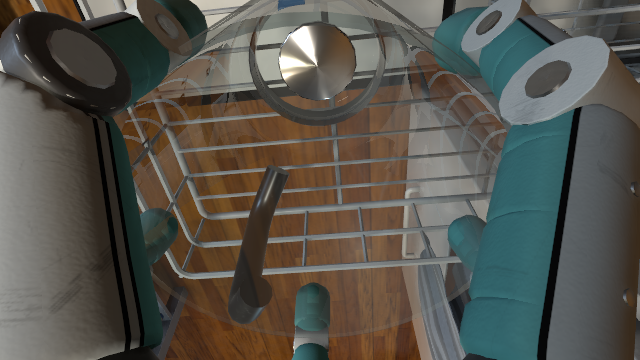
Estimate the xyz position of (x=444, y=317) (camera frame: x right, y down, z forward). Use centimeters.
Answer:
(16.1, 17.8, 45.2)

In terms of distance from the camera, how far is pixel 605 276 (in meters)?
0.041

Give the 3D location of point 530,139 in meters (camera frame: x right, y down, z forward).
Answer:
(0.033, -0.006, 0.054)

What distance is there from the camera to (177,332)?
5.271 feet

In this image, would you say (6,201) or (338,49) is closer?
(6,201)

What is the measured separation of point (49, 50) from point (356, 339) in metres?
1.775

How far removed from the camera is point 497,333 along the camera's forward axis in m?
0.042

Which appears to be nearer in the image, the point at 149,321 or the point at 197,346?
the point at 149,321

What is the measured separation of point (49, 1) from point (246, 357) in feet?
5.315

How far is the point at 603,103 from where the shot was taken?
5.1 cm

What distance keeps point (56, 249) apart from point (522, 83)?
0.246ft

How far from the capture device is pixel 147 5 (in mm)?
82

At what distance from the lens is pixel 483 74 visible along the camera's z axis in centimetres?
8.2

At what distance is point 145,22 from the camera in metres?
0.078

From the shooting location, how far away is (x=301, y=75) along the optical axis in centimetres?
26.6

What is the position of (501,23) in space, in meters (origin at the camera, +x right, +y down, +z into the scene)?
(0.042, -0.036, 0.080)

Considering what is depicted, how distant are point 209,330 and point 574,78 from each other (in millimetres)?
1781

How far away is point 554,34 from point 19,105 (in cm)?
8.9

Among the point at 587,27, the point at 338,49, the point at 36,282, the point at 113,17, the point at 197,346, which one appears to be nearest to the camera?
the point at 36,282

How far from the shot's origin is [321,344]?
0.537ft

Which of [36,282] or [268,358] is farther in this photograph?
[268,358]

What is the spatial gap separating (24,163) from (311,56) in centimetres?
23.3

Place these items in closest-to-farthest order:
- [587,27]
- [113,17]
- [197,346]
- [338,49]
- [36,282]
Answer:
1. [36,282]
2. [113,17]
3. [338,49]
4. [587,27]
5. [197,346]
